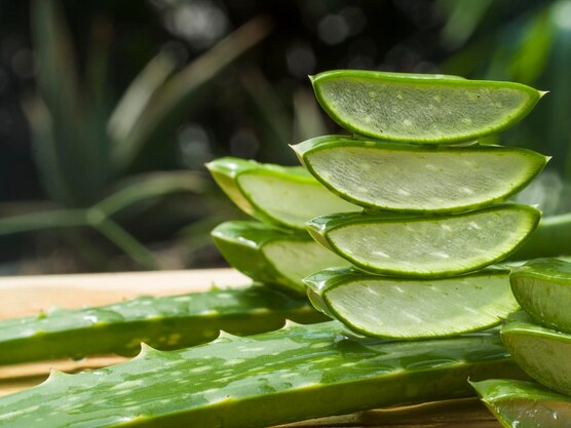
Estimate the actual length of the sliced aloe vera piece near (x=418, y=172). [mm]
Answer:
68
